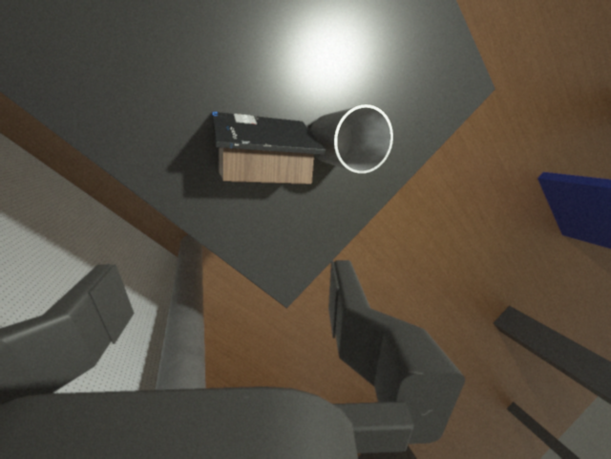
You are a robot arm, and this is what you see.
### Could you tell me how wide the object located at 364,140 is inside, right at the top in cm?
Approximately 7.3 centimetres.

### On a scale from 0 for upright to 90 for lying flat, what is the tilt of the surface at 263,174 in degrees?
Approximately 90°.

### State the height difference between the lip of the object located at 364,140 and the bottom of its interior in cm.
Approximately 9.9 centimetres.

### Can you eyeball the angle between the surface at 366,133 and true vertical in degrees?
Approximately 2°.

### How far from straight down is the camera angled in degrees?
Approximately 26°.

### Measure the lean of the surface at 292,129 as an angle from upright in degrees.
Approximately 21°.

